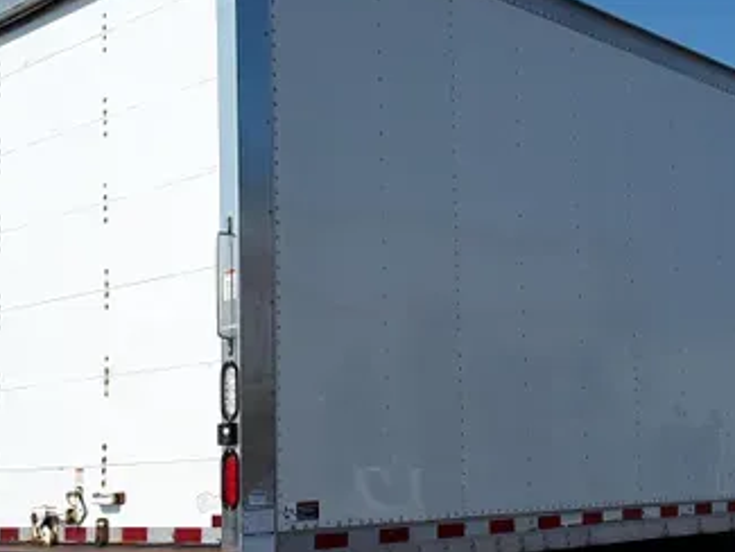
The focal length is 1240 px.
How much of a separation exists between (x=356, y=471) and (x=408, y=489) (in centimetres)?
32

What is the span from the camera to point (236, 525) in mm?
4661

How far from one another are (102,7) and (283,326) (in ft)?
6.15

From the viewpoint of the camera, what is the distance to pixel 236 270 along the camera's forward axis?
188 inches

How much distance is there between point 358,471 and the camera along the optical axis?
5098mm

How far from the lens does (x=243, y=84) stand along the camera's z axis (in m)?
4.95

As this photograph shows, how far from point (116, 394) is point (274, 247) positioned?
109 centimetres

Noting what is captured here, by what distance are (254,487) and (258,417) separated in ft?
0.87

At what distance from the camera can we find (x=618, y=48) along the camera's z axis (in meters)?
6.93

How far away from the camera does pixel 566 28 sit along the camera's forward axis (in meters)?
6.61

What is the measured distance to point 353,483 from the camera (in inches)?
200

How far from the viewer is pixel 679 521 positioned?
265 inches

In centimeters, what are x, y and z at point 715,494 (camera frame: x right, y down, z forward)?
(203, 127, 706)

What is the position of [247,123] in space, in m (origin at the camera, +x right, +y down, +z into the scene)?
(-0.46, -0.59, 4.93)

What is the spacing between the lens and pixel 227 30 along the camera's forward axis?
5.03 m

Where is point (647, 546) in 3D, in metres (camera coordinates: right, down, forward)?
(1.57, 1.51, 6.77)
